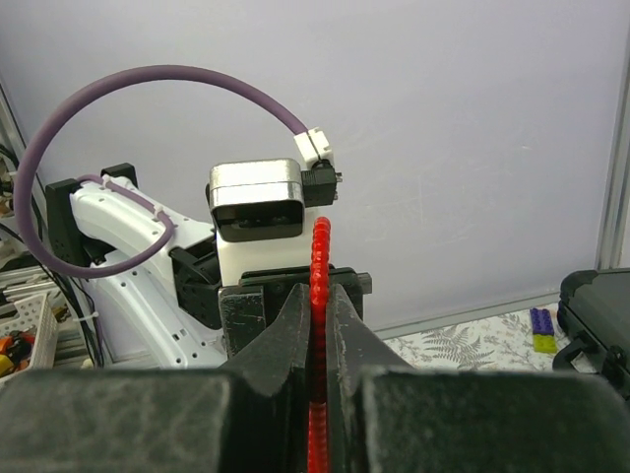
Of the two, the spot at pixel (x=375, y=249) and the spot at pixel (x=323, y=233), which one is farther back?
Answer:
the spot at pixel (x=375, y=249)
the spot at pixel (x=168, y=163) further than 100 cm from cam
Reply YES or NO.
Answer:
NO
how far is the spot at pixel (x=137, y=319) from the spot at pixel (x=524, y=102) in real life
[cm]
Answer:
70.3 cm
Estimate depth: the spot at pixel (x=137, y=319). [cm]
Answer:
48.2 cm
